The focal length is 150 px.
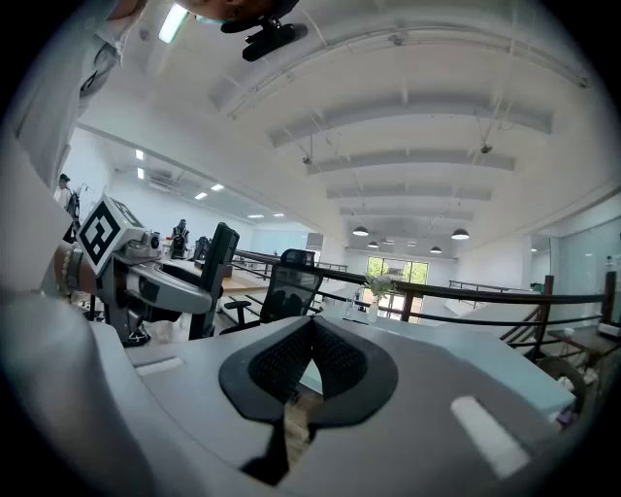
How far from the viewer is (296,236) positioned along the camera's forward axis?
573.5cm

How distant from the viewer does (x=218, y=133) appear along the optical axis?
2.316m

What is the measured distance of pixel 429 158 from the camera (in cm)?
257.1

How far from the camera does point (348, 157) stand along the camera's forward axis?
11.377 feet

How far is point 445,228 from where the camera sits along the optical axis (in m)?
4.850

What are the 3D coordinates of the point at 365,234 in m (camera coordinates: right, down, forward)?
(1.730, -0.342, 4.654)

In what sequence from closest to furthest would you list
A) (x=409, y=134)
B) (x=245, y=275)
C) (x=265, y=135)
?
(x=245, y=275), (x=409, y=134), (x=265, y=135)

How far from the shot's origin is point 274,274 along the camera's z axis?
1337mm

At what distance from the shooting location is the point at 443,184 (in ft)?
10.830

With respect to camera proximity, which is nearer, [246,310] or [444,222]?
[246,310]

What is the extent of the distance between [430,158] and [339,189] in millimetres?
3157

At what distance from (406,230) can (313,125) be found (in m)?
5.589

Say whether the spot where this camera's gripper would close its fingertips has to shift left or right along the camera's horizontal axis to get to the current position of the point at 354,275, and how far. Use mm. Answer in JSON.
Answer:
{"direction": "right", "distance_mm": 354}

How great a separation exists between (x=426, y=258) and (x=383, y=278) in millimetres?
6455

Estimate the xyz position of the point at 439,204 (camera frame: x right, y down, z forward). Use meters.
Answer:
(4.284, -1.375, 3.961)

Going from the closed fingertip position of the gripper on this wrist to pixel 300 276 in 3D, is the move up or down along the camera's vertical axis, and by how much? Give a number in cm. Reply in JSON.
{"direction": "down", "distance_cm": 21.5}

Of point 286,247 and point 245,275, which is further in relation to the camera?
point 286,247

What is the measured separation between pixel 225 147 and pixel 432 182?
547.6cm

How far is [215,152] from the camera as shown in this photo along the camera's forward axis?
2.460 metres

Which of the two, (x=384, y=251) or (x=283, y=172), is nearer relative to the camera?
(x=283, y=172)

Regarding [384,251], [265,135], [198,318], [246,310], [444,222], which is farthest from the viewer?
[384,251]

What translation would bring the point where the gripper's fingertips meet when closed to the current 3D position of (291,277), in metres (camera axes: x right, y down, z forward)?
(-0.179, 0.231, 1.147)

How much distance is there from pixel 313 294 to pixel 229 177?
3226 mm

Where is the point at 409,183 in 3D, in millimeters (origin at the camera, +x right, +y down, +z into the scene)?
(3004, -1884, 3849)

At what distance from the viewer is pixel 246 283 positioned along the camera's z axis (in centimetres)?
127.2

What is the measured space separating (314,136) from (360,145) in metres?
1.093

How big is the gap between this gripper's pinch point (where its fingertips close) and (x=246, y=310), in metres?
2.313
